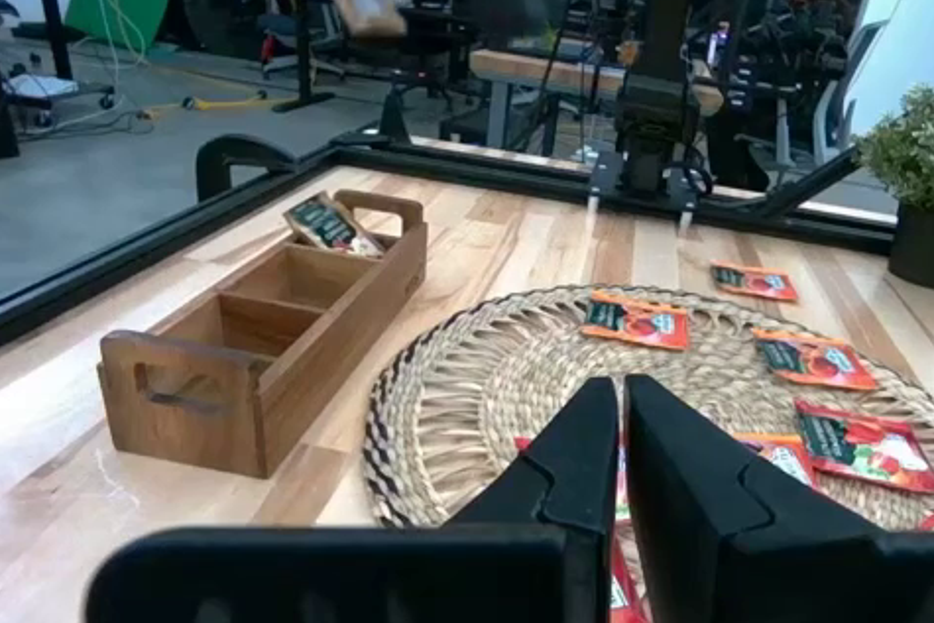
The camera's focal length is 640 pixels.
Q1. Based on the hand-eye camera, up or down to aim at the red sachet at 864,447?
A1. down

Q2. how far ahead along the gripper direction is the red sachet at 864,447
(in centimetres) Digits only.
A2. 26.1

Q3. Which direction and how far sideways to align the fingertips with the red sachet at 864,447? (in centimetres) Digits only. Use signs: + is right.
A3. +18.6

